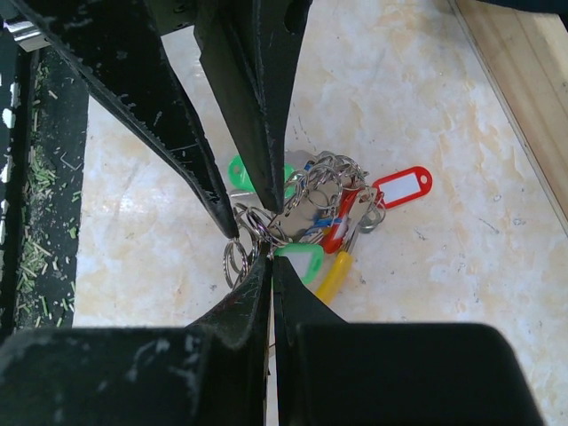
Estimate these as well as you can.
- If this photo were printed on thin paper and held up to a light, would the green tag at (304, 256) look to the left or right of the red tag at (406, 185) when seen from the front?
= left
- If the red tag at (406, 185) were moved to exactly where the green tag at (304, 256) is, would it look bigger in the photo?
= yes
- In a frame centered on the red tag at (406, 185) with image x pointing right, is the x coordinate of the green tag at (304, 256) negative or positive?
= negative
